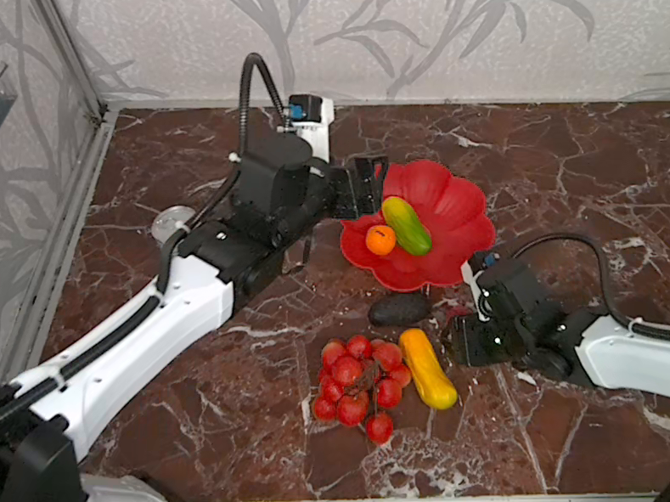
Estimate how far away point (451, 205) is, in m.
1.08
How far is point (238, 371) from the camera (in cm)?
90.1
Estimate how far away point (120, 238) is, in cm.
105.2
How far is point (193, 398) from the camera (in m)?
0.87
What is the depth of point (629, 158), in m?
1.17
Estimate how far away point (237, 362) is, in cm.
90.9
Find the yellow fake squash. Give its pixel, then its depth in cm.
(437, 388), 84.5 cm
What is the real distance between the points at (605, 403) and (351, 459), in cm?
36.1
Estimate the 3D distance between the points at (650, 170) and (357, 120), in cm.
55.4
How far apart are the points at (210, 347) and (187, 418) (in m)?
0.10
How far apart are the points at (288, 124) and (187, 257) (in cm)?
18.6
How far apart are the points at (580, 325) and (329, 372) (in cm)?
33.7
